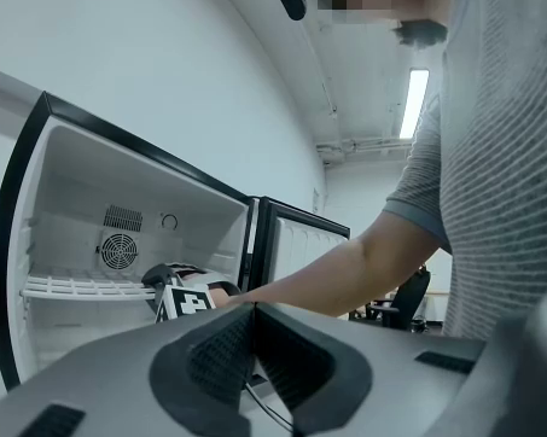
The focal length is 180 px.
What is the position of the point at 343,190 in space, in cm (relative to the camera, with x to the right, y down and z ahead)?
(135.9, -54.0, 344.1)

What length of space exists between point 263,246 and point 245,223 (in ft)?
0.224

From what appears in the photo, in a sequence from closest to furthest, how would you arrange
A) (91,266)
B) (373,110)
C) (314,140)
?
(91,266) < (373,110) < (314,140)

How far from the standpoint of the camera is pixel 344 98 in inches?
85.93

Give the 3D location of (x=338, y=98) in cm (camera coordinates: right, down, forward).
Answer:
(93.8, -164.3, 220.5)

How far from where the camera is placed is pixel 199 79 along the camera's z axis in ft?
2.796

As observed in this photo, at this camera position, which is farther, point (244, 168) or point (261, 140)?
point (261, 140)

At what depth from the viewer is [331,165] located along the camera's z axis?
11.858 feet

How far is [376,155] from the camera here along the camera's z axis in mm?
3187

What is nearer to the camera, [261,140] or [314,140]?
[261,140]

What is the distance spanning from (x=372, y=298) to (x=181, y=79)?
1.176 meters

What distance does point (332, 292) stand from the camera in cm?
23.8

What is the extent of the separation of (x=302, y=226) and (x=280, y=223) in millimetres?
96

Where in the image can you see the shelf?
(81, 290)

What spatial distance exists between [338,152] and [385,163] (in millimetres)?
973

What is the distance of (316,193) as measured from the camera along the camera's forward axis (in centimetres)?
307.0

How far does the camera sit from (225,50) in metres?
1.006

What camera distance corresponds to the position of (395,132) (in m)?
2.577
